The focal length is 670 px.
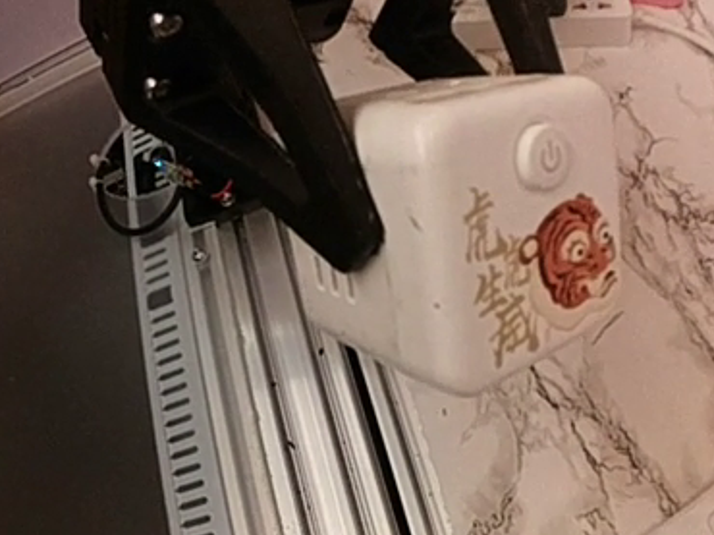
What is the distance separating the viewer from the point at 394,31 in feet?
0.603

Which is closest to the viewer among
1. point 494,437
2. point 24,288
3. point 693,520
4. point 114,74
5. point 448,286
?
point 448,286

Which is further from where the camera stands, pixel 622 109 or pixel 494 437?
pixel 622 109

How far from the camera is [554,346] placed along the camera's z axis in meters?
0.136

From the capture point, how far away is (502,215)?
0.391 feet

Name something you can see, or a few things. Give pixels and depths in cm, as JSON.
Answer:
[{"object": "aluminium frame rail", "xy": [336, 534], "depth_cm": 34.1}]

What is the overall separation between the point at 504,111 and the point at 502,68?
0.403 metres

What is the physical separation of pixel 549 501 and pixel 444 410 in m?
0.078

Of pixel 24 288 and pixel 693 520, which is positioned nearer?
pixel 693 520

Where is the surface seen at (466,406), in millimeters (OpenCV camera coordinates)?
(61, 77, 364)

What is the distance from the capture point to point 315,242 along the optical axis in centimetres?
13.3

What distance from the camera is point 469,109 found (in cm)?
11.3

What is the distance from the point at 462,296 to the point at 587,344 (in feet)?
0.906

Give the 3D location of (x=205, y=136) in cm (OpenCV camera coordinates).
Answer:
(-3.3, -2.9, 14.3)

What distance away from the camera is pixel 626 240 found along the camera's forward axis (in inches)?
15.47

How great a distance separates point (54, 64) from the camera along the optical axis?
2.089 feet

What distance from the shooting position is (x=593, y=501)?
0.321 meters

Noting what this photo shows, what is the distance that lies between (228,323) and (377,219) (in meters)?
0.316
